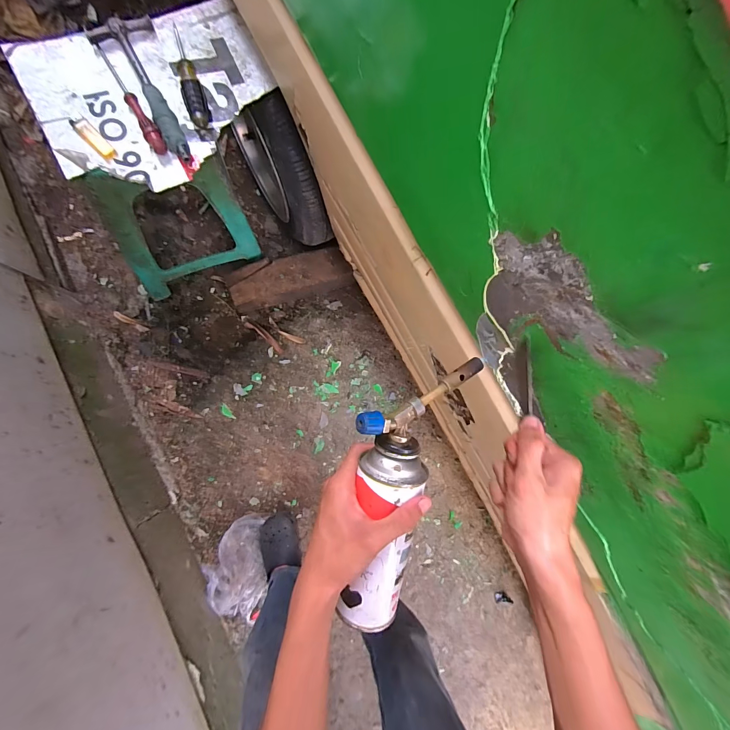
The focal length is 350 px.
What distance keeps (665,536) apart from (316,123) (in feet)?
2.084

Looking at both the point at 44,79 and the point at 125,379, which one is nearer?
the point at 44,79

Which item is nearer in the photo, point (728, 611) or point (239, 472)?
point (728, 611)

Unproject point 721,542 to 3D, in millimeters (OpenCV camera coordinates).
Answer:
(270, 134, 266)

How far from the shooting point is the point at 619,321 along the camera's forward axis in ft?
0.814

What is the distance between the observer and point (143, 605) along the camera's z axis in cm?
63.6

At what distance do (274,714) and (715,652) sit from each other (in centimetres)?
40.2

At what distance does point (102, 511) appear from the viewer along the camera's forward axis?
2.142 ft

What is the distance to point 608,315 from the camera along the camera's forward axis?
9.96 inches

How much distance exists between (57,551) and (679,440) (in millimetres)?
781

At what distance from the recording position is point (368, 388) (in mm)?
1076

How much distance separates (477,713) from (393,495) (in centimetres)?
118.7

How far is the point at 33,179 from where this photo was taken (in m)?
0.943

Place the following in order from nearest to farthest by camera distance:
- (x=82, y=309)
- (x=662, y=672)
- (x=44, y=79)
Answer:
(x=662, y=672) → (x=44, y=79) → (x=82, y=309)

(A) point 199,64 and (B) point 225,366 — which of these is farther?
(B) point 225,366

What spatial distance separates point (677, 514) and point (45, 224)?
4.390 feet

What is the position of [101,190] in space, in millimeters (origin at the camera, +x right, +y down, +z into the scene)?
(-440, -292, 586)

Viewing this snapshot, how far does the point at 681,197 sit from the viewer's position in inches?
7.14

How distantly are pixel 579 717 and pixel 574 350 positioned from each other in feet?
0.922

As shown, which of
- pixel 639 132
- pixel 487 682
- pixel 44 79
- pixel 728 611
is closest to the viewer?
pixel 639 132

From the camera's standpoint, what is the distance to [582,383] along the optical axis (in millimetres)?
309

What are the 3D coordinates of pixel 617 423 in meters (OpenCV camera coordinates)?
(0.214, 0.049, 0.296)

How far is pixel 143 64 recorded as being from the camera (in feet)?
1.907
